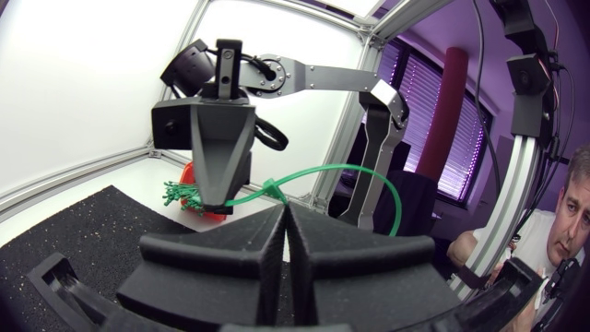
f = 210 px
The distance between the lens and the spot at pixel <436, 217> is 135.7 centimeters.
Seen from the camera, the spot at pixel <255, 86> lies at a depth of 23.6 centimeters.
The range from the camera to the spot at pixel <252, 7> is 69.6 centimeters.
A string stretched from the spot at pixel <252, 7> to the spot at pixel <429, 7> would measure 64.9 centimeters.
